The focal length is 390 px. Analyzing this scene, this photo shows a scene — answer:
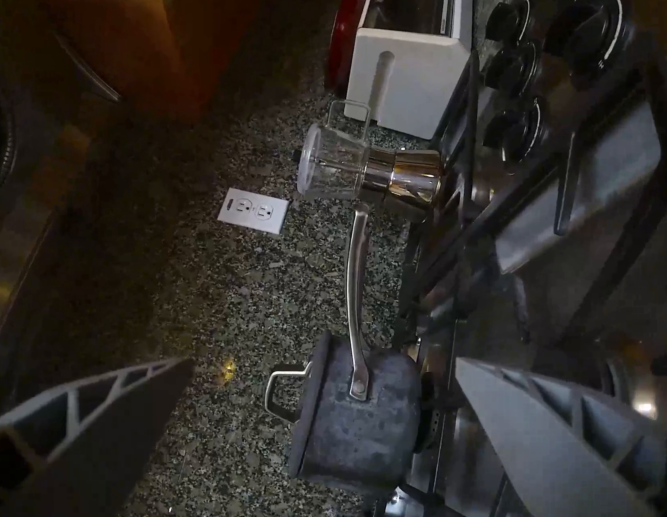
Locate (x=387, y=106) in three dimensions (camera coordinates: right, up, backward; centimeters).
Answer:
(9.9, 27.9, -70.6)

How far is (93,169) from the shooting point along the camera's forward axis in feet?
2.255

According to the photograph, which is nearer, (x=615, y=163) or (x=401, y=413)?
(x=615, y=163)

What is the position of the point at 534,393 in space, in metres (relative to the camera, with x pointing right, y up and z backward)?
(0.045, -0.030, -0.083)

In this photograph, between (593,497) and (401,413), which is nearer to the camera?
(593,497)

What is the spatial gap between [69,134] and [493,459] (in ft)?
2.580

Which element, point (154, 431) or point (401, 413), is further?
point (401, 413)

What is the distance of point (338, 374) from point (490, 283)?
0.154 meters

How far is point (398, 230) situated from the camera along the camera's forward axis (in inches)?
27.48

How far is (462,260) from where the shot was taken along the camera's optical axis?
345 mm

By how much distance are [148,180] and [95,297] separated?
23.2cm

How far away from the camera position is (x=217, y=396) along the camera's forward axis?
567 millimetres

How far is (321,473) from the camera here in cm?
33.4

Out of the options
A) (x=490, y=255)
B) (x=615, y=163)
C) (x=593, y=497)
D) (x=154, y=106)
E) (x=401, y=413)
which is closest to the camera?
(x=593, y=497)

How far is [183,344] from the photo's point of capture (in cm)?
59.1

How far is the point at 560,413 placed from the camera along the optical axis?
0.079m

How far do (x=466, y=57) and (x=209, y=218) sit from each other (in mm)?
498

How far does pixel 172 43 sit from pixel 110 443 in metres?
0.656

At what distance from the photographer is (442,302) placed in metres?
0.393

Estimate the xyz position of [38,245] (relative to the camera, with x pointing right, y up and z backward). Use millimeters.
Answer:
(-479, 22, -581)

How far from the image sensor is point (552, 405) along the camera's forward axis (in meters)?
0.082

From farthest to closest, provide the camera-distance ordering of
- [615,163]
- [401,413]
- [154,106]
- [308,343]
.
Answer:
1. [154,106]
2. [308,343]
3. [401,413]
4. [615,163]

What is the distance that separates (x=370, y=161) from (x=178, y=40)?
14.68 inches
